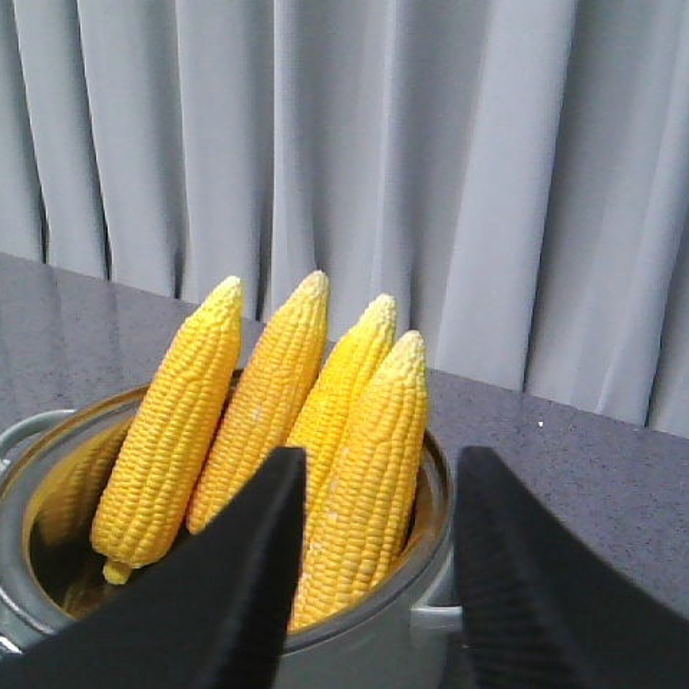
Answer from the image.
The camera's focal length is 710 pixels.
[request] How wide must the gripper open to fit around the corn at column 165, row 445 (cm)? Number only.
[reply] 4.5
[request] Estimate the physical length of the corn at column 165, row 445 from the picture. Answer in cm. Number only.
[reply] 19.1
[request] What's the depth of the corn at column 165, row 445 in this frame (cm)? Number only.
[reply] 41.5
